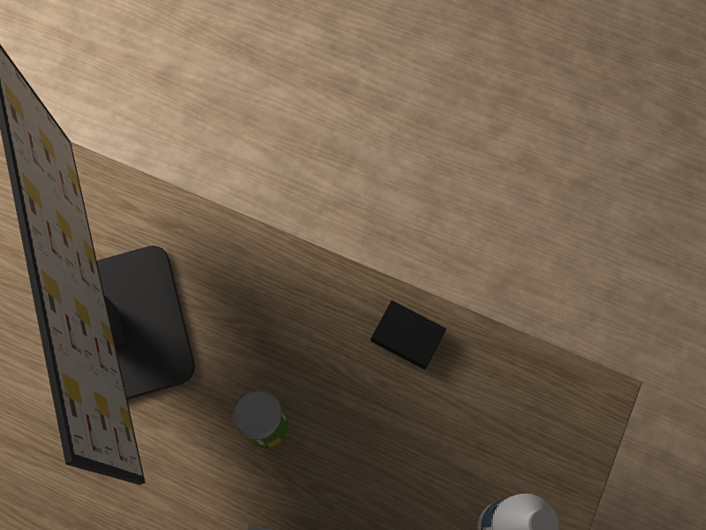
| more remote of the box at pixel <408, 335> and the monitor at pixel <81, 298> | box |
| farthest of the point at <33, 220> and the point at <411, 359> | point at <411, 359> |
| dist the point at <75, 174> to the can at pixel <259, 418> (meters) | 0.4 |
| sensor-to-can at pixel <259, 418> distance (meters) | 1.2 |
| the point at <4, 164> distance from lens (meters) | 1.5 |
